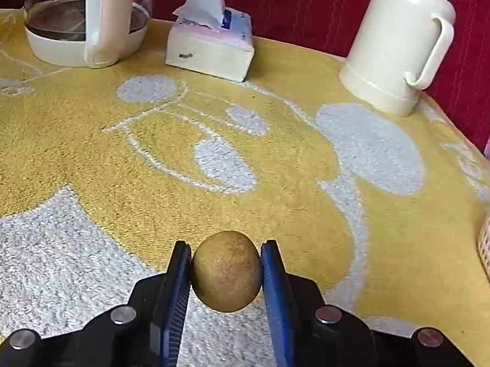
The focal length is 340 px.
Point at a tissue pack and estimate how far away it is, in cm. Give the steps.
Pixel: (209, 43)
Endpoints: (174, 19), (252, 39)
Apparent size = sqrt((252 - 174)**2 + (39 - 19)**2) = 81 px
Physical size ~ 8.8 cm
Depth = focal length * physical size / apparent size = 340 * 8.8 / 81 = 36.9 cm
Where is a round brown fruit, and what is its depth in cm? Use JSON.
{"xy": [227, 277], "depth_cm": 10.9}
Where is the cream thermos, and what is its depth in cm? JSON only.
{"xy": [405, 32], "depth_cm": 36.4}
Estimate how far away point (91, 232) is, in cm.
18.3
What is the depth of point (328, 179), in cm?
27.5
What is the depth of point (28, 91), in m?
0.262
